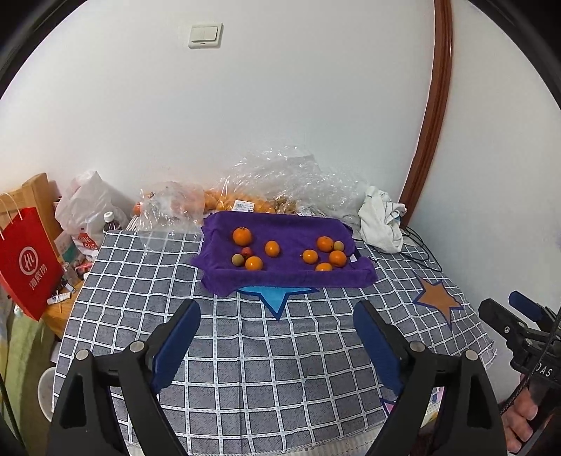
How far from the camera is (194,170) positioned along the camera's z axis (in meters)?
0.599

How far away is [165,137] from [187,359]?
58.1cm

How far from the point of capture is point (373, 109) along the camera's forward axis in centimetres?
55.8

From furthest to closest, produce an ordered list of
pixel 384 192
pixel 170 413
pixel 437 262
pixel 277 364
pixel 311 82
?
1. pixel 384 192
2. pixel 437 262
3. pixel 311 82
4. pixel 277 364
5. pixel 170 413

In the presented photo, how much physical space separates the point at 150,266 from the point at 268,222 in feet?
1.010

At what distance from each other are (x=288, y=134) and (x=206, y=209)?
1.076 ft

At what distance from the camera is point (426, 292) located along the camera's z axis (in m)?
0.441

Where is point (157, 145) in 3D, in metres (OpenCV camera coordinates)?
(-0.360, -0.293, 0.528)

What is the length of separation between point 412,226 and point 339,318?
63.3 centimetres

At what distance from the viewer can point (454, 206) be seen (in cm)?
54.0

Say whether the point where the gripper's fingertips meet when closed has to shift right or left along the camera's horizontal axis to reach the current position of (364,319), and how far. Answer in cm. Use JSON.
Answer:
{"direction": "right", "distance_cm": 4.5}

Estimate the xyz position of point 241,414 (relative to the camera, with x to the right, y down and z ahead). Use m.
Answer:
(-0.047, 0.224, 0.215)

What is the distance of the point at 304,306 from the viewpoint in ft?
1.258

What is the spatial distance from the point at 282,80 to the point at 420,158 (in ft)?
1.871

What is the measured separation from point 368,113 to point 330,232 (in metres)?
0.424

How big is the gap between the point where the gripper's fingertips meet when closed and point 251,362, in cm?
20.5

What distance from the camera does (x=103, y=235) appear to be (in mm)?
481

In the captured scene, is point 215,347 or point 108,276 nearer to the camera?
point 215,347

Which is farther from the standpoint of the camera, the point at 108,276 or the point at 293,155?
the point at 293,155

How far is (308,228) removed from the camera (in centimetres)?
57.3

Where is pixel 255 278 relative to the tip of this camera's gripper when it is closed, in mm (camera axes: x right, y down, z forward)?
(-39, 28, 254)

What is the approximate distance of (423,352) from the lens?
6.3cm

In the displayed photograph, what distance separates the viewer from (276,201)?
63.2 centimetres

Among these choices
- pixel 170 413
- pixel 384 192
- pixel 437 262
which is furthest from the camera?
pixel 384 192

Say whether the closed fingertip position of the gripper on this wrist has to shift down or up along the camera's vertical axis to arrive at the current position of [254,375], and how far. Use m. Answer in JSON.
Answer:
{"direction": "down", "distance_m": 0.152}

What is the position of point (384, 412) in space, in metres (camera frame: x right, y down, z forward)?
(0.165, 0.259, 0.222)

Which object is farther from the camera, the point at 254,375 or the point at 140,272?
the point at 140,272
